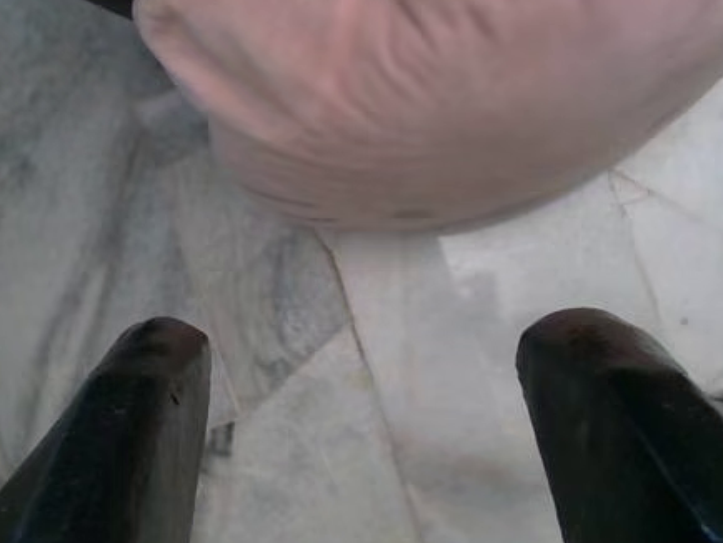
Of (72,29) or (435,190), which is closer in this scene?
(435,190)

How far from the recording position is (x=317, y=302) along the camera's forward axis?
66.8 cm

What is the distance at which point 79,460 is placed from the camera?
62mm

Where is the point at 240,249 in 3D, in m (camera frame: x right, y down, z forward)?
(-0.122, -0.022, 0.684)

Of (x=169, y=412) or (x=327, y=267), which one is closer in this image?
(x=169, y=412)

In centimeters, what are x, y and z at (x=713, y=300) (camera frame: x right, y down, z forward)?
(30.4, 2.6, 61.0)

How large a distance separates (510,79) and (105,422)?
1.117 ft

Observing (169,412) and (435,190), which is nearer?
(169,412)

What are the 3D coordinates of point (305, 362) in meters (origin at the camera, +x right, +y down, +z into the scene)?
(-0.056, 0.090, 0.671)

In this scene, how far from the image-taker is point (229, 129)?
391 mm

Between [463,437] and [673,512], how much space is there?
598mm

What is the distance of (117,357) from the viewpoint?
3.16 inches

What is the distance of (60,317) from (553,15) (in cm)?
59.6

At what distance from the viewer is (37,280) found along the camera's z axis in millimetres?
738

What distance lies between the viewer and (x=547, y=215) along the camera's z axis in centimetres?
63.3

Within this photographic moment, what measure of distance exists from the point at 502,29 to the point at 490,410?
1.252 ft

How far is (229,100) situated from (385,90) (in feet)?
0.277

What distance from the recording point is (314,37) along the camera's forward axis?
35.4cm

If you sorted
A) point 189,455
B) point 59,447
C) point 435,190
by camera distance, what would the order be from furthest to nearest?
point 435,190 > point 189,455 > point 59,447

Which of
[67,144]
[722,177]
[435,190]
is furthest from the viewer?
[67,144]

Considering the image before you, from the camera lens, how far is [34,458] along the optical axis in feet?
0.210

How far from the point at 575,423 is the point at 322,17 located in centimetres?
31.0

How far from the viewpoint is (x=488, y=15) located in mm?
352
